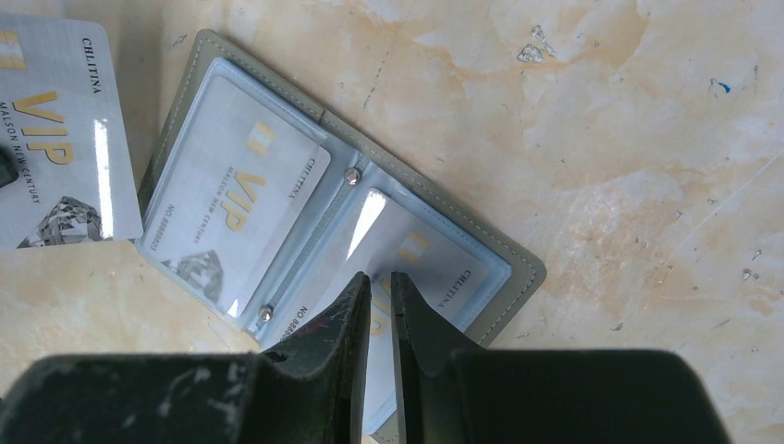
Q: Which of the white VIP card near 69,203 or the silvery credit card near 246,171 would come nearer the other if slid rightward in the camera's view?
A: the white VIP card
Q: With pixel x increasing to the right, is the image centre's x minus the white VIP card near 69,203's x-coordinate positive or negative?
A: positive
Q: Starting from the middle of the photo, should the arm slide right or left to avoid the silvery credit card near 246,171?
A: right
